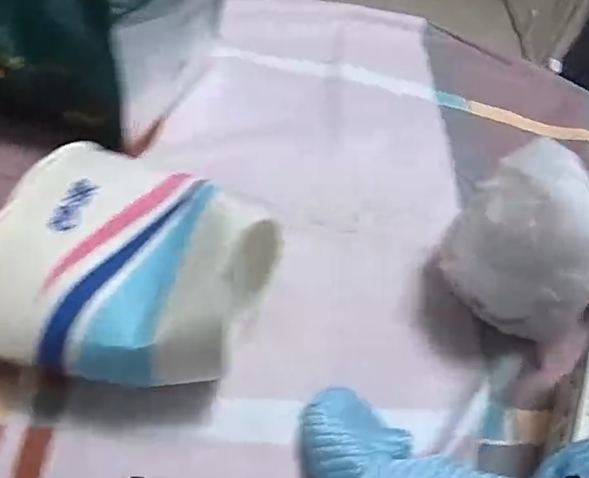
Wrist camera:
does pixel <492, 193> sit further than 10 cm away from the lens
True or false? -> true
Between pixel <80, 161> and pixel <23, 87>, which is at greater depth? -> pixel <23, 87>
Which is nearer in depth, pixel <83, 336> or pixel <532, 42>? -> pixel <83, 336>
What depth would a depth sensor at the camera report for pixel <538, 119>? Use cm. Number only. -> 32.0
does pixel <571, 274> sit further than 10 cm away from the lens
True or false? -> true
